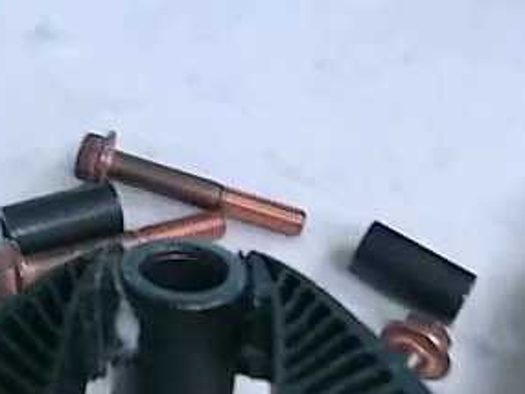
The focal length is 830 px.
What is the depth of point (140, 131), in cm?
30.0
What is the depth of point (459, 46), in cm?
36.8
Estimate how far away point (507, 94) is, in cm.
34.9
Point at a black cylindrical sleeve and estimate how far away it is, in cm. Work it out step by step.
Pixel: (177, 378)
Endpoints: (114, 367), (232, 374)
Size in the image = sqrt((232 - 114)**2 + (374 - 367)**2) = 118 px
Actual size ~ 1.8 cm
Distance from the camera = focal length * actual size / size in the image = 830 * 1.8 / 118 = 12.7 cm
